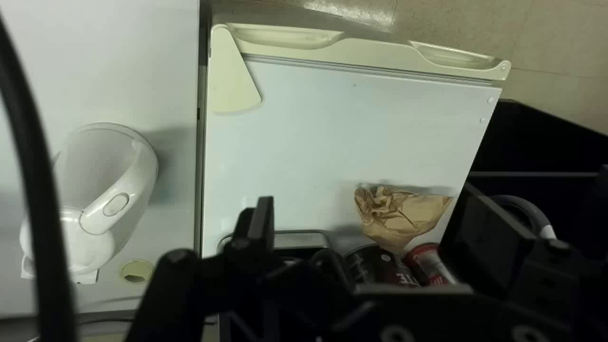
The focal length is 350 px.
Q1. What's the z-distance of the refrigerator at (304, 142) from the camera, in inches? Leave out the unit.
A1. 21.1

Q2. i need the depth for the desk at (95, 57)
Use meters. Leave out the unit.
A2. 0.524

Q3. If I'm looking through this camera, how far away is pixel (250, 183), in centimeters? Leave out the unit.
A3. 54.9

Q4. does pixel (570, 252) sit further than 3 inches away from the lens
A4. yes

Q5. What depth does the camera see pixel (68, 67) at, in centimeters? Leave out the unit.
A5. 52.4

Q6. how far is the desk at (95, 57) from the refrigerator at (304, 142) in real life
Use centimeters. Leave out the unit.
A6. 33.9

